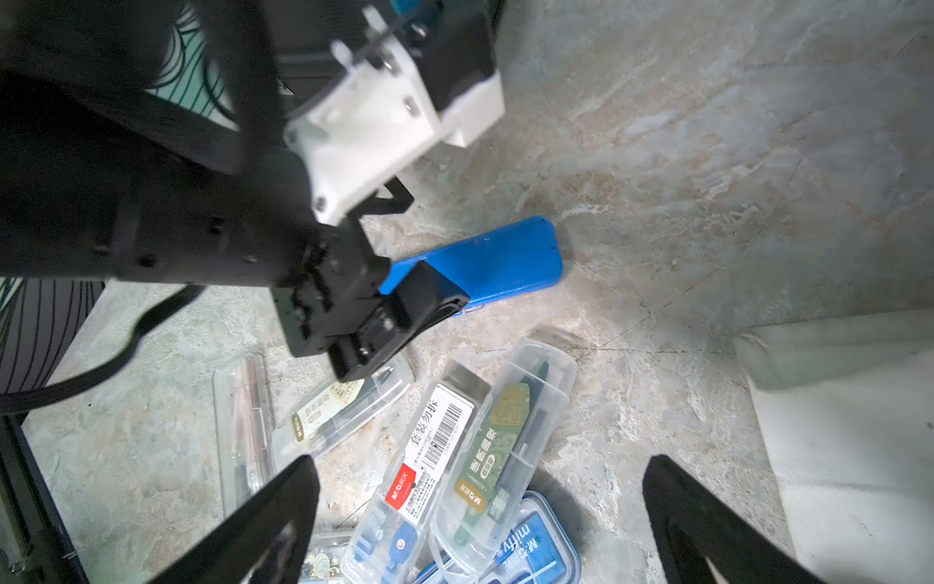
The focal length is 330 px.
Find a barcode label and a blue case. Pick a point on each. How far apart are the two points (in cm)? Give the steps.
Barcode label: at (445, 414), depth ~ 22.5 cm
Blue case: at (501, 264), depth ~ 24.6 cm
Offset across the image ~ 10.6 cm
Depth offset = 24.6 - 22.5 = 2.1 cm
Total distance = sqrt(offset across the image**2 + depth offset**2) = sqrt(10.6**2 + 2.1**2) = 10.8 cm
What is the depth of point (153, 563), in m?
0.301
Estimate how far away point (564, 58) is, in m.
0.285
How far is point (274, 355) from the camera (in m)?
0.304
